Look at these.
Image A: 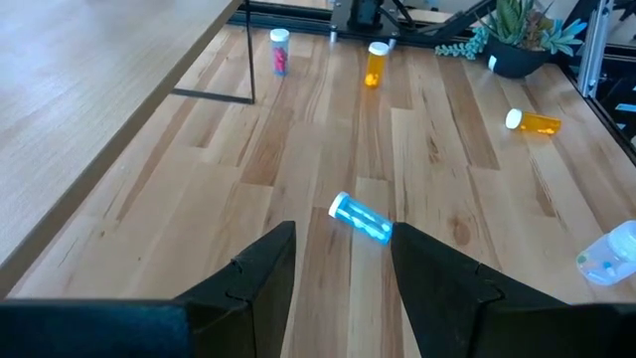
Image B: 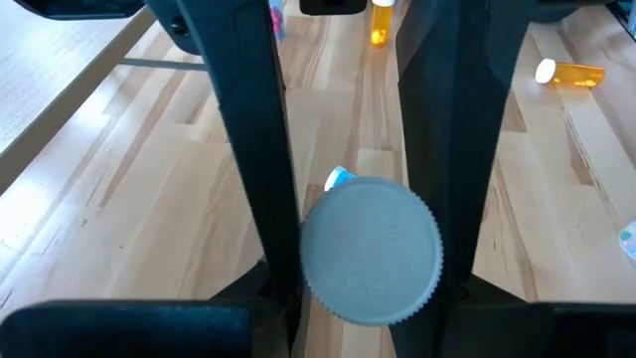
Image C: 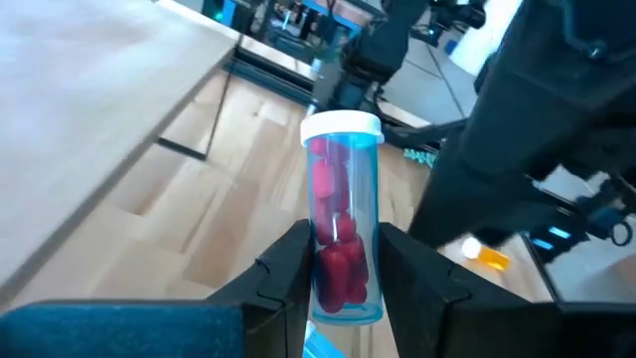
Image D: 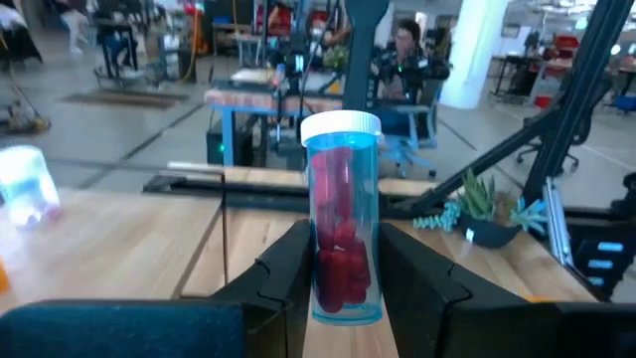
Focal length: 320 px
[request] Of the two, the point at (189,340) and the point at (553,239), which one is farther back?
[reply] point at (553,239)
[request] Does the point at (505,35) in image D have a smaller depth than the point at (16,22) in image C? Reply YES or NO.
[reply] NO
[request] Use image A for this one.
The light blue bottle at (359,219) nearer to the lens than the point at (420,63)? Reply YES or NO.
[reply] YES
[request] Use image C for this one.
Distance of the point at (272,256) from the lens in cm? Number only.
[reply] 7.7
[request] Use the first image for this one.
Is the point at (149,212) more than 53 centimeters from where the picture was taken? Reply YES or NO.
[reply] NO
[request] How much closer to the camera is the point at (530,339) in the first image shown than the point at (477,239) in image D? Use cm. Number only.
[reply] 51.0
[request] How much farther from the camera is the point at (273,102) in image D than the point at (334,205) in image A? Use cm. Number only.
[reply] 128.2
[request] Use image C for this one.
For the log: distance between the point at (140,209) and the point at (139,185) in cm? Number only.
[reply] 3.1
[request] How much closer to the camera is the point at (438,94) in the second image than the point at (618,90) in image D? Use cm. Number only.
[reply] 487.2
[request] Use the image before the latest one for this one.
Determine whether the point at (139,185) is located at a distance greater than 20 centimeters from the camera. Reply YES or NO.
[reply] YES
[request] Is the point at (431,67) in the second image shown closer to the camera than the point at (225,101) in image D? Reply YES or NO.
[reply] YES
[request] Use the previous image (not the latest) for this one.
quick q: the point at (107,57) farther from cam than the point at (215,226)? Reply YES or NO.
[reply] NO
